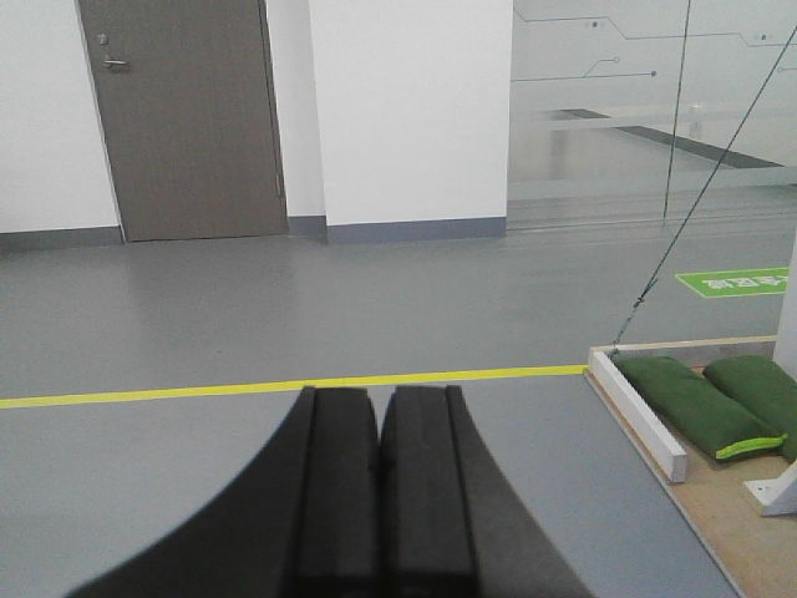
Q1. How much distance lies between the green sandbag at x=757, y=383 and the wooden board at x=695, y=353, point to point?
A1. Around 23.6cm, point to point.

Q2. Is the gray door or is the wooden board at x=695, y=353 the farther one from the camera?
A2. The gray door is further away.

